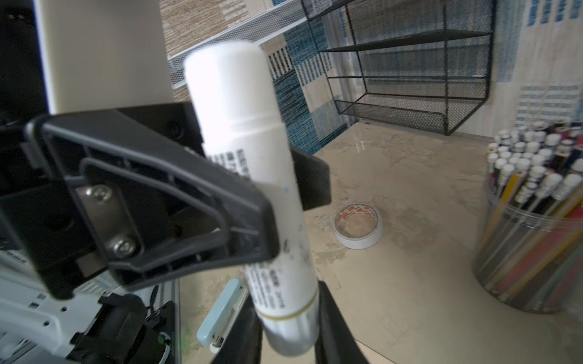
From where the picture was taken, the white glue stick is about 5.0 cm away.
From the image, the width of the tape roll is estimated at 8.9 cm.
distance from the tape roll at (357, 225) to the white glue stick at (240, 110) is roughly 40.4 cm
